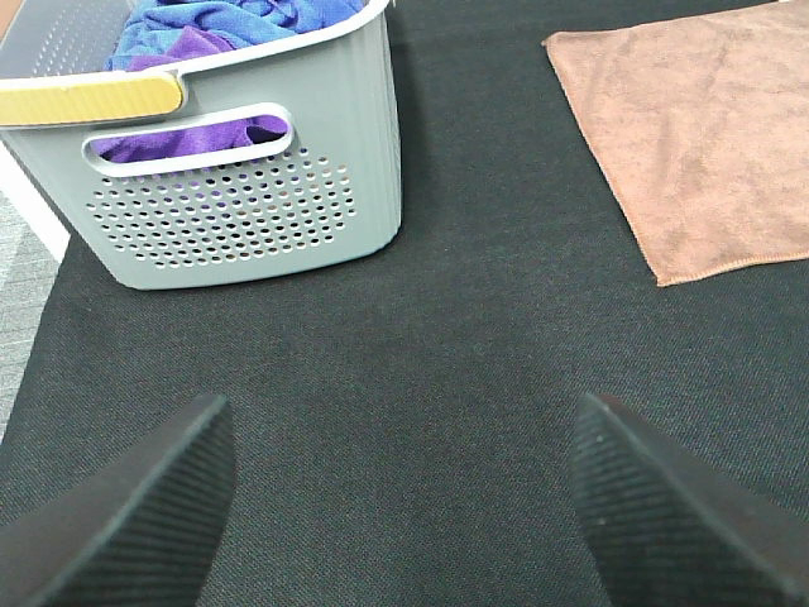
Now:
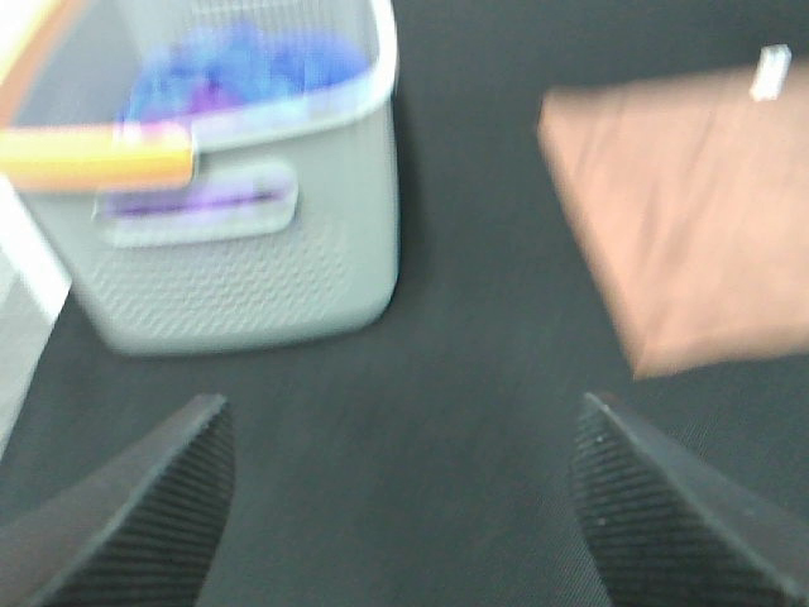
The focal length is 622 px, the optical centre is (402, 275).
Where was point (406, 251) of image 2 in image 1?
[411, 179]
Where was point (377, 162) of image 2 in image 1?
[373, 83]
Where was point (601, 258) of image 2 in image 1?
[613, 182]
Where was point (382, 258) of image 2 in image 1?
[384, 186]
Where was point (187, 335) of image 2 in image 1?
[191, 268]
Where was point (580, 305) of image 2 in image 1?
[590, 230]
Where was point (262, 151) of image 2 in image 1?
[250, 72]
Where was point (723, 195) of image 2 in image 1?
[745, 111]
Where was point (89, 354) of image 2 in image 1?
[97, 289]
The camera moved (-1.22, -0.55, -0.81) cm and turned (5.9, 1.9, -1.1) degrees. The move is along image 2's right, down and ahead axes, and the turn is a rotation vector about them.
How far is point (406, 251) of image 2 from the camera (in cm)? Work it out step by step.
Match in image 1: (411, 179)
Lens distortion: small
With the camera's turn undone = (411, 179) rotated by (-5.9, -1.9, 1.1) degrees = (392, 244)
Shift in x = 392 - 406 = -14 px
Pixels from centre = 392 - 402 = -10 px
Depth = (focal length * move right - pixels from centre * move ahead) / shift = (622 * (-1.22) - (-10) * (-0.81)) / (-14) = (-758.84 - 8.1) / (-14) = -766.94 / (-14) = 54.8 cm
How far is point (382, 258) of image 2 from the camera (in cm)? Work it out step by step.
Match in image 1: (384, 186)
Lens distortion: small
With the camera's turn undone = (384, 186) rotated by (-5.9, -1.9, 1.1) degrees = (365, 250)
Shift in x = 365 - 382 = -17 px
Pixels from centre = 365 - 402 = -37 px
Depth = (focal length * move right - pixels from centre * move ahead) / shift = (622 * (-1.22) - (-37) * (-0.81)) / (-17) = (-758.84 - 29.97) / (-17) = -788.81 / (-17) = 46.4 cm
